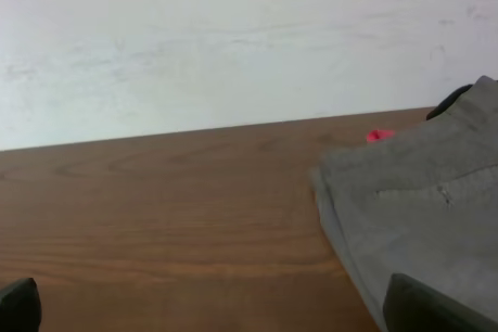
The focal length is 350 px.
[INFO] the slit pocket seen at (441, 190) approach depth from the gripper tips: 24 centimeters
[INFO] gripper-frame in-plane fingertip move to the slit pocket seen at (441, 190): right 23 centimeters; down 8 centimeters
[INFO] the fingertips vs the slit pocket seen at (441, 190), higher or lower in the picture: lower
